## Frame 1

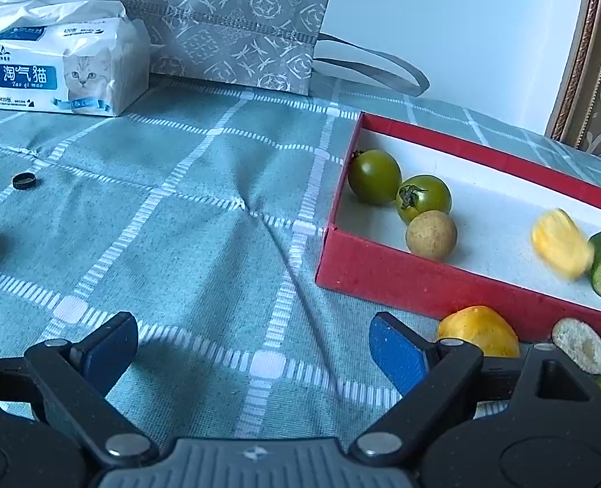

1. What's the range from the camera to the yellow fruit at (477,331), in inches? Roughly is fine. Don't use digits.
Six inches
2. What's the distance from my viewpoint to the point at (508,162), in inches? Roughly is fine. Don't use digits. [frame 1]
Thirteen inches
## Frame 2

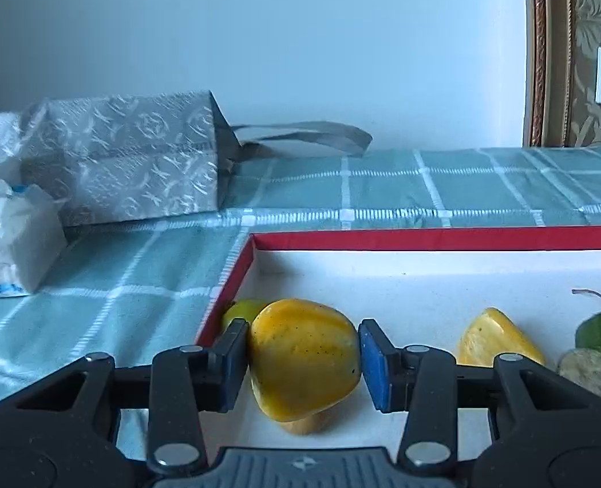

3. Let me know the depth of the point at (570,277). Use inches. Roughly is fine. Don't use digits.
Eleven inches
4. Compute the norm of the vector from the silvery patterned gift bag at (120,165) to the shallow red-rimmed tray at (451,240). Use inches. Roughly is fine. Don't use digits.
Twelve inches
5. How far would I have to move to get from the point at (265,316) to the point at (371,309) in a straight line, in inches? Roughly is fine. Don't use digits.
Six inches
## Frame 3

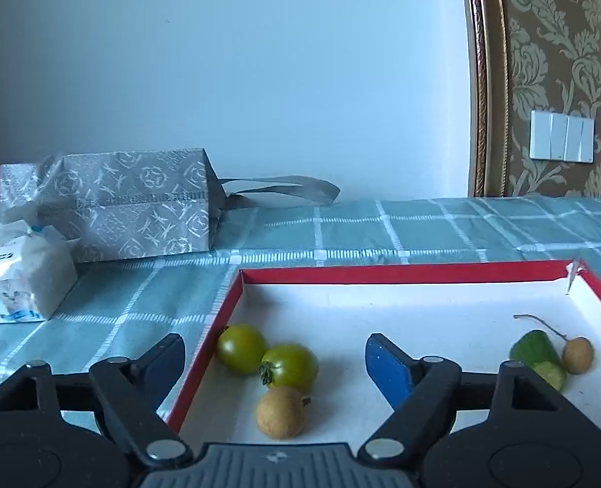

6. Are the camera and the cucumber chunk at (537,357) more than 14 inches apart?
No
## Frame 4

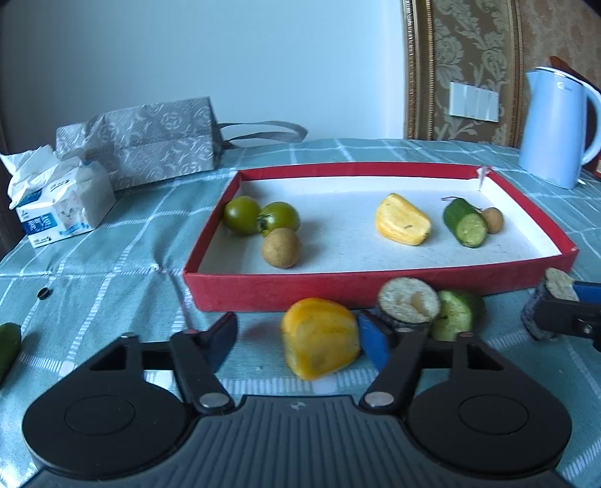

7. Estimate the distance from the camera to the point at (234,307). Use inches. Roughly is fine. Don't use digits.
Seven inches
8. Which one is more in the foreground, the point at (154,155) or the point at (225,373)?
The point at (225,373)
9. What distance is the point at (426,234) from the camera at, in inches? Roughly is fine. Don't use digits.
Eight inches
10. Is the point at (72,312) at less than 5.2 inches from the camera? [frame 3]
No
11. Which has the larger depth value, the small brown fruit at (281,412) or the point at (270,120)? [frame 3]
The point at (270,120)
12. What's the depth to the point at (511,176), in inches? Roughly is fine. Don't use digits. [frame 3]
Twenty-four inches
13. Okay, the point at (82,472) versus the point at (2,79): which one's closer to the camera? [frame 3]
The point at (82,472)
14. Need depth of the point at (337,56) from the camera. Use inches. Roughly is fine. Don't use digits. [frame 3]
Twenty-three inches
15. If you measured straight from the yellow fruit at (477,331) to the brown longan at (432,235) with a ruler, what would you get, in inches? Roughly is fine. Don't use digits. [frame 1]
Three inches
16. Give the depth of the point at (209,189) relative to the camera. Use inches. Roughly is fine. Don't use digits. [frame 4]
Fourteen inches
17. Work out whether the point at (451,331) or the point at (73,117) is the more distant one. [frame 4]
The point at (73,117)
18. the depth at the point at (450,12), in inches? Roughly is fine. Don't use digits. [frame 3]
Twenty-one inches
